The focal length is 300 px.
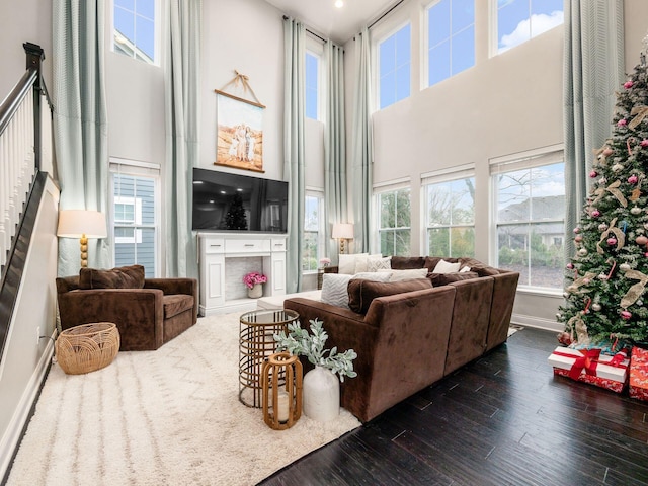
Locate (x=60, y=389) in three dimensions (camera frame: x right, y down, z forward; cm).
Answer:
(-189, 105, 214)

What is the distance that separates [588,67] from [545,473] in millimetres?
4056

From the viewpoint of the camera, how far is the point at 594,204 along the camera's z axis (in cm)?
278

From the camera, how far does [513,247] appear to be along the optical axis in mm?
4152

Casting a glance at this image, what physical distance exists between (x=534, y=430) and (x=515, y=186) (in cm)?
335

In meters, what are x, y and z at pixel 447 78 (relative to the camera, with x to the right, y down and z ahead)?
(2.00, -2.68, 4.85)

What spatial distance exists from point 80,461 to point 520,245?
15.7 ft

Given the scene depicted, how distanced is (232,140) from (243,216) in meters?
1.28

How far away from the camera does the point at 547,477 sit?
1390 mm

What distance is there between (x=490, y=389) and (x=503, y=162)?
10.5 ft

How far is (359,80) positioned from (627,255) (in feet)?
17.3

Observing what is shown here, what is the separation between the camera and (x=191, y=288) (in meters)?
3.67

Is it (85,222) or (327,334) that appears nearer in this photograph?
(327,334)

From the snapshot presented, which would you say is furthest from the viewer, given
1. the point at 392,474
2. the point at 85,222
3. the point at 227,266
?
the point at 227,266

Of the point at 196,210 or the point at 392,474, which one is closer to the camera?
the point at 392,474

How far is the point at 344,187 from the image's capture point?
6.36 metres

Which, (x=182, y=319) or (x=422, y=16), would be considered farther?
(x=422, y=16)

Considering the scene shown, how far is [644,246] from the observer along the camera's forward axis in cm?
241

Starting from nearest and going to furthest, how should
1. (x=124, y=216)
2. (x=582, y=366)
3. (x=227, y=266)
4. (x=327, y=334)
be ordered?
(x=327, y=334) → (x=582, y=366) → (x=124, y=216) → (x=227, y=266)

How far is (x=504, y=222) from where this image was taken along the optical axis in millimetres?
4223

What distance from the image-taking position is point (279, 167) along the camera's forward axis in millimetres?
5613

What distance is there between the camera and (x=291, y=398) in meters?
1.71

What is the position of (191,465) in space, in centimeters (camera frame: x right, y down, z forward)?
(-63, 106, 143)
